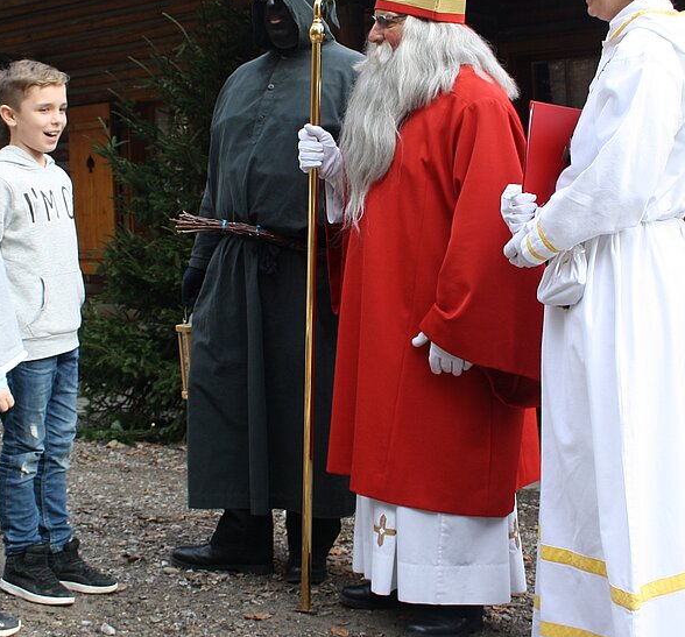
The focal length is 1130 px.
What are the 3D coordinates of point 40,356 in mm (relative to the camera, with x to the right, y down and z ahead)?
(-935, 119, 3459)

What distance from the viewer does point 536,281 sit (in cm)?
322

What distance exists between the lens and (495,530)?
3341mm

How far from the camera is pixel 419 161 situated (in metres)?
3.34

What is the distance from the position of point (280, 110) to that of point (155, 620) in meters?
1.75

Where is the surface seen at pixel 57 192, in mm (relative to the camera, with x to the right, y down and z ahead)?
(-909, -402, 3566)

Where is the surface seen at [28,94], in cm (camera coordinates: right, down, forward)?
(-98, -70, 349)

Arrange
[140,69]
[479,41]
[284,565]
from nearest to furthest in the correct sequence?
[479,41]
[284,565]
[140,69]

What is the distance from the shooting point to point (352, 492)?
146 inches

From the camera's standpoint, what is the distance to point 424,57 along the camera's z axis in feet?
11.0

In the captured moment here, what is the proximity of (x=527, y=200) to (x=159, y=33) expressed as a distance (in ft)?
21.4

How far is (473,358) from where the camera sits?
3.15m

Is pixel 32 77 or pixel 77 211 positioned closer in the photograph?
pixel 32 77

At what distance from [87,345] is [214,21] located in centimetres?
204

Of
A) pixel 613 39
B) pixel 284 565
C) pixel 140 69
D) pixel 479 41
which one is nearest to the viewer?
pixel 613 39

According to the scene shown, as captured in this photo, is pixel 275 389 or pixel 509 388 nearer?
pixel 509 388

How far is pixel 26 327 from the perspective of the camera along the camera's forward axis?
343 cm

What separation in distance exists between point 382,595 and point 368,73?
1.63 meters

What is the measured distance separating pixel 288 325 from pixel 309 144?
0.69 m

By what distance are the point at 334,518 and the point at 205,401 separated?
0.61 metres

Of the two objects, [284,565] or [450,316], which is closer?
[450,316]

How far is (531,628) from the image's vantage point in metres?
3.31

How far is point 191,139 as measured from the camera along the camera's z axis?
647 cm
